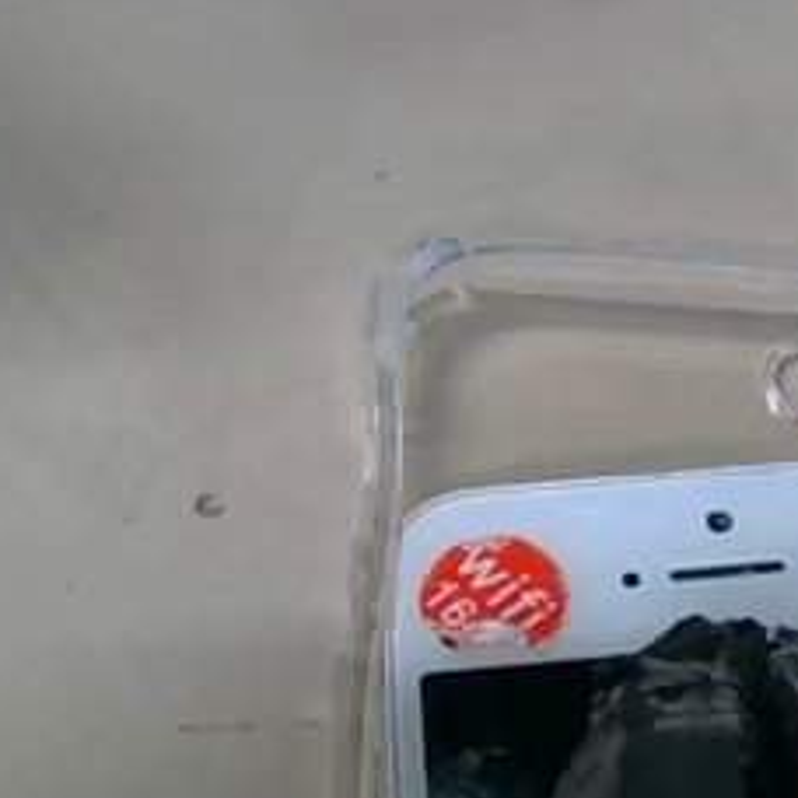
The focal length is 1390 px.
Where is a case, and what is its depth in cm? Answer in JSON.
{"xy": [537, 362], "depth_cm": 12.8}
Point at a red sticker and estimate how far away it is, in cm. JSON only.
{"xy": [491, 589], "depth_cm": 10.9}
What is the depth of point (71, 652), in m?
0.109
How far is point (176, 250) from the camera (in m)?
0.125
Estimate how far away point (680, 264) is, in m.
0.134
